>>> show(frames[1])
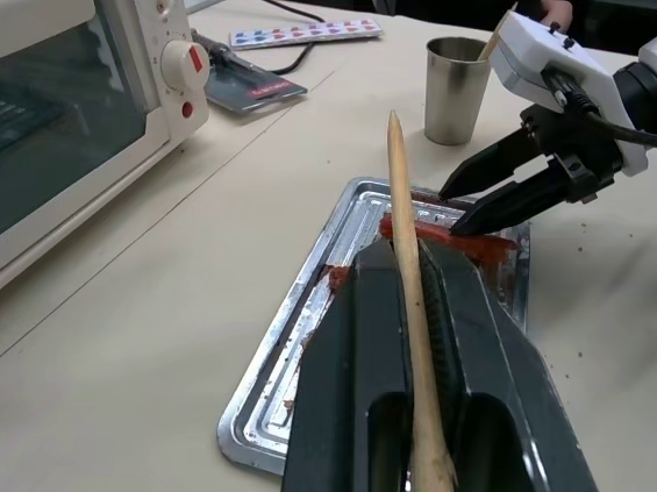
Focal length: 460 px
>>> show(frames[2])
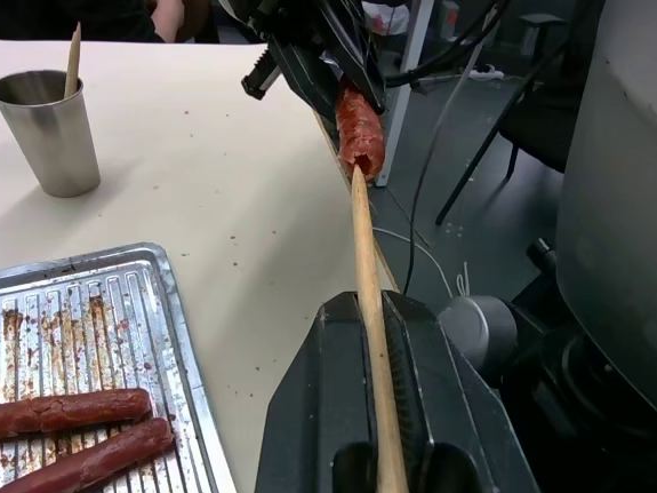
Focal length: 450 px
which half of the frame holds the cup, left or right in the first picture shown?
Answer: right
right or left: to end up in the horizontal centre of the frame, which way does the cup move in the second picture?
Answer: right
